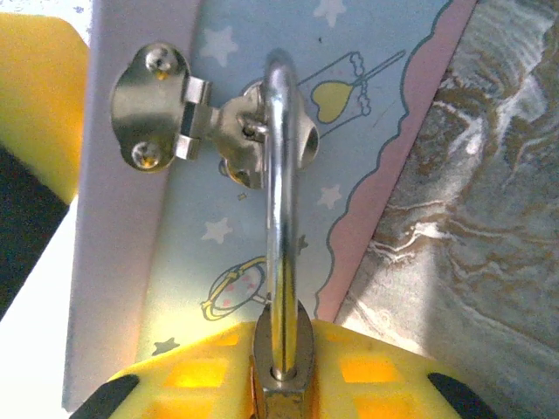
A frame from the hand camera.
Which way would a fan aimed from the hasp at (162, 109) at the padlock at (279, 262) push the air, right or left as seen by the camera?
Options: left | right
right
If this image loads line by line from the top down, which of the hasp at (162, 109) or the padlock at (279, 262) appears on screen first?
Options: the hasp | the padlock
the hasp
